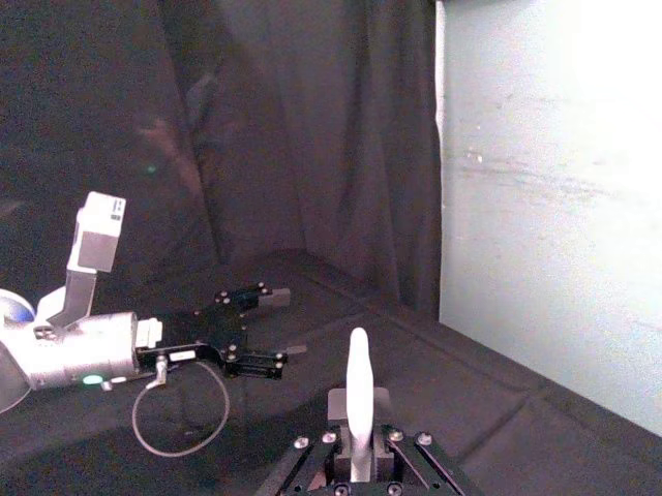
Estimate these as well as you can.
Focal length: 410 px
Q: From where the camera is, is pixel x=174, y=317 the more distant one compared to pixel x=304, y=230? (Y/N)
A: N
Q: How far away does pixel x=339, y=286 sit from the point where this was shot, in millimetres? Say it as you would aloud.
A: seven hundred seventeen millimetres
Q: Depth check: which is nearer the camera, pixel x=302, y=107 or pixel x=83, y=106?
A: pixel x=83, y=106
Q: From where the camera is, is pixel x=631, y=235 the more distant one compared to pixel x=470, y=236? (Y/N)
A: N
Q: What is the true 3D distance from pixel x=304, y=230 to pixel x=339, y=286, in millimetres? Say it as you would aloud.
A: two hundred twenty-six millimetres
